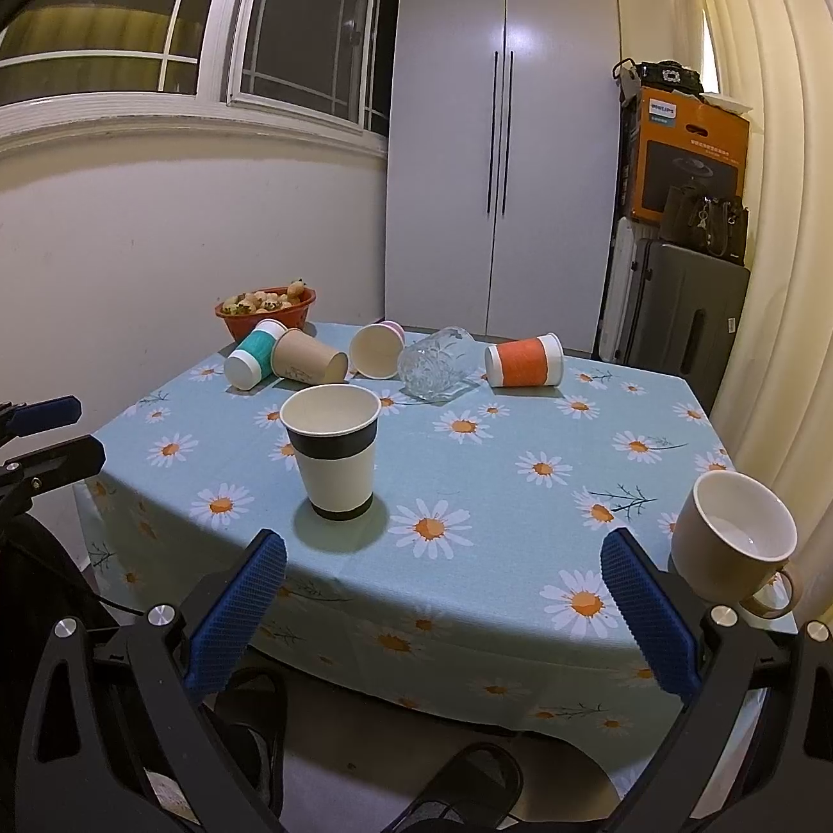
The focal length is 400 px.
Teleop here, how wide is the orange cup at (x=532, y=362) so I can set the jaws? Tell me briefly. Looks like 6.0 centimetres.
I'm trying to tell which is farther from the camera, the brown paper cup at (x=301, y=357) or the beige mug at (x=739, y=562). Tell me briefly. Probably the brown paper cup.
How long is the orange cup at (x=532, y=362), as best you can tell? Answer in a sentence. That's around 10.1 centimetres.
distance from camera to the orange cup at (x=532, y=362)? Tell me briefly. Somewhere near 48.4 centimetres.
